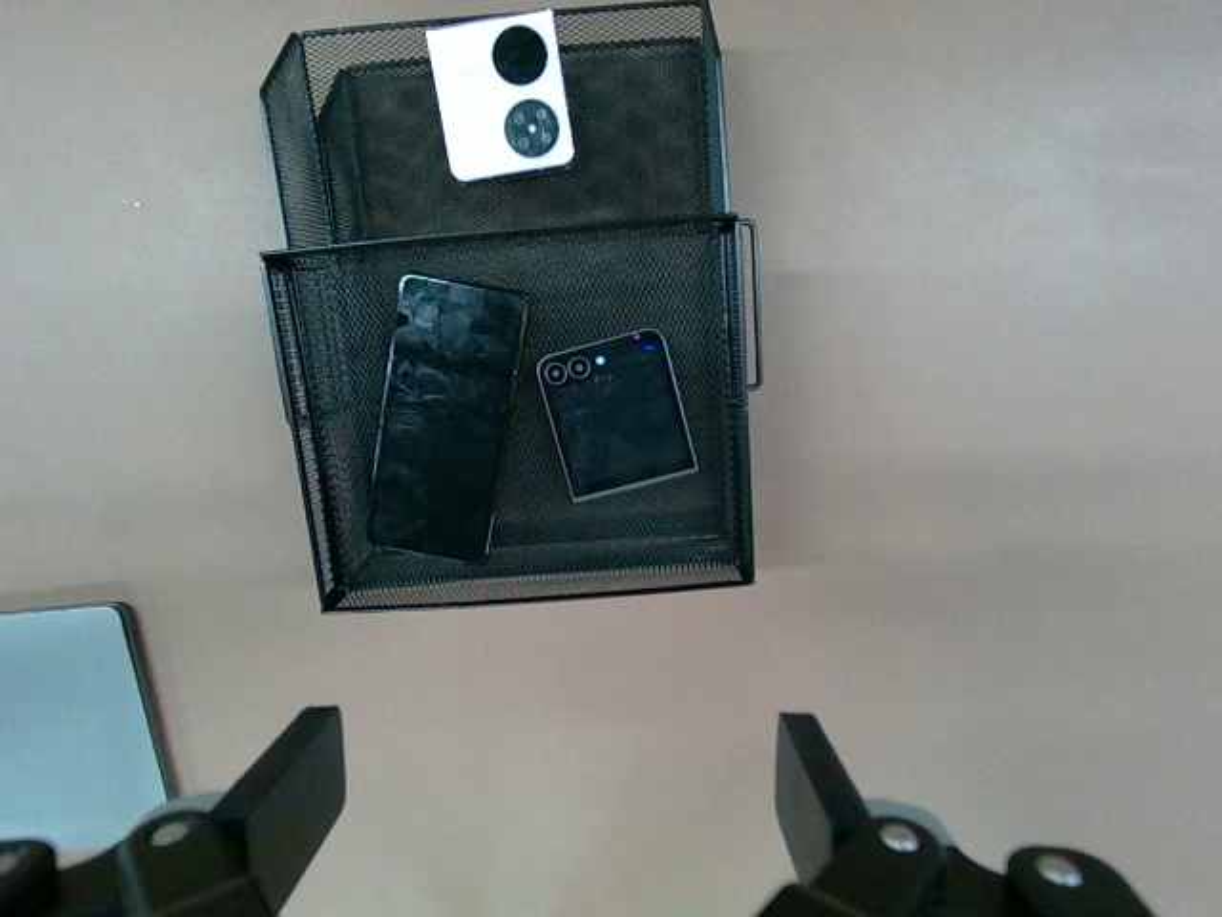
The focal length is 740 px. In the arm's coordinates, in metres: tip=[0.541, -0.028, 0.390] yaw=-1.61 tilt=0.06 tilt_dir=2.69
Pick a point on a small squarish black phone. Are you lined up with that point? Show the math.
Small squarish black phone: pixel (613, 400)
Going straight down, the gripper lands at: (602, 492)
Offset right in the picture ≈ 0.007 m
Offset up in the picture ≈ 0.051 m
Picture right, in the arm's axes = (cos(yaw), sin(yaw)) = (cos(-1.61), sin(-1.61)) = (-0.039, -0.999)
Picture up, in the arm's axes = (-sin(yaw), cos(yaw)) = (0.999, -0.039)
Move = offset right × picture right + offset up × picture up = 0.007 × (-0.039, -0.999) + 0.051 × (0.999, -0.039) = (0.051, -0.009) m
New position = tip + move = (0.541, -0.028) + (0.051, -0.009) = (0.592, -0.037) m
Distance to move = √(0.051² + (-0.009)²) = 0.052 m
Lined up (within 0.02 m)? 0.052 ≥ 0.02, so no
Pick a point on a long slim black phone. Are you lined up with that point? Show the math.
Long slim black phone: pixel (461, 333)
Going straight down, the gripper lands at: (602, 492)
Offset right in the picture ≈ -0.075 m
Offset up in the picture ≈ 0.088 m
Picture right, in the arm's axes = (cos(yaw), sin(yaw)) = (cos(-1.61), sin(-1.61)) = (-0.039, -0.999)
Picture up, in the arm's axes = (-sin(yaw), cos(yaw)) = (0.999, -0.039)
Move = offset right × picture right + offset up × picture up = -0.075 × (-0.039, -0.999) + 0.088 × (0.999, -0.039) = (0.091, 0.071) m
New position = tip + move = (0.541, -0.028) + (0.091, 0.071) = (0.632, 0.043) m
Distance to move = √(0.091² + 0.071²) = 0.115 m
Lined up (within 0.02 m)? 0.115 ≥ 0.02, so no
